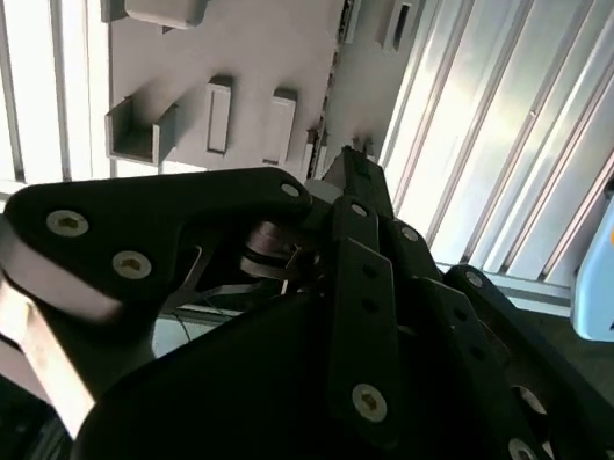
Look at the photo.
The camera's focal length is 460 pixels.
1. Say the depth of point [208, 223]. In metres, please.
0.098m
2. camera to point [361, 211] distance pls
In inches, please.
5.0in
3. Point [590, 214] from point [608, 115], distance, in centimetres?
8.9cm
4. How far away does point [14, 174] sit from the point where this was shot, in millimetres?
392mm
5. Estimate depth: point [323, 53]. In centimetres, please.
31.8cm
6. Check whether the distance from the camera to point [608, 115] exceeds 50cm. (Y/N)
N
